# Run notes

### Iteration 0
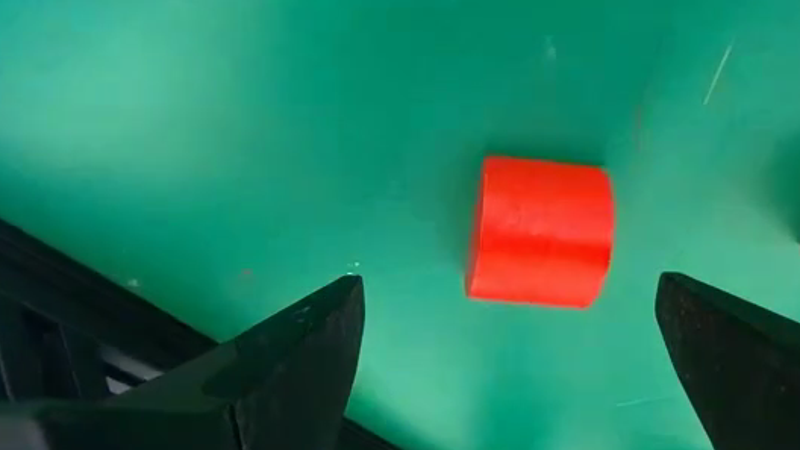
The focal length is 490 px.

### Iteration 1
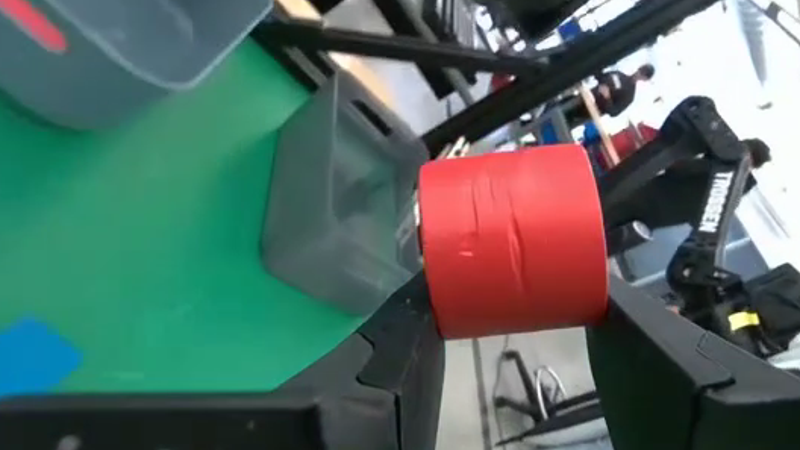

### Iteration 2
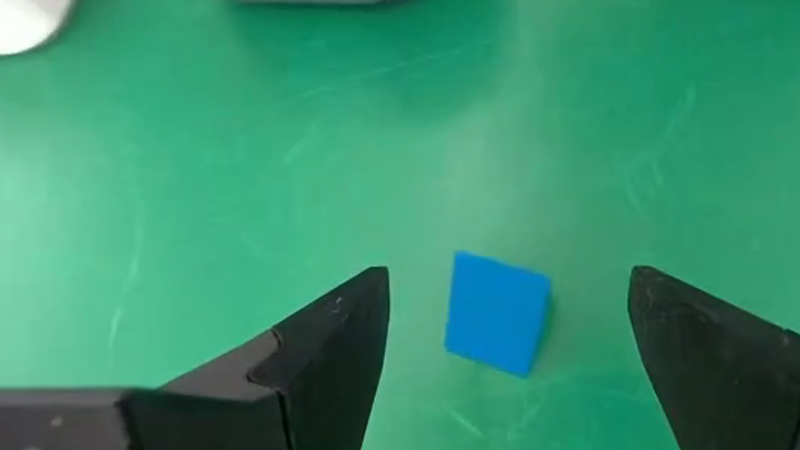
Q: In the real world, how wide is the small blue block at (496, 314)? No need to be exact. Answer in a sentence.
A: To fit around the small blue block at (496, 314), the fingers should spread 3 cm.

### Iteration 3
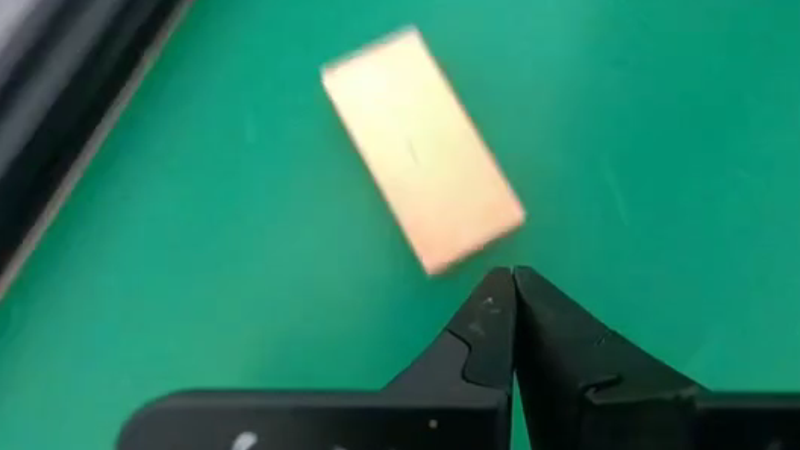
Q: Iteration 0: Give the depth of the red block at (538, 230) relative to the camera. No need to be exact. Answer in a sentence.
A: In camera coordinates, the red block at (538, 230) has a depth of 10 cm.
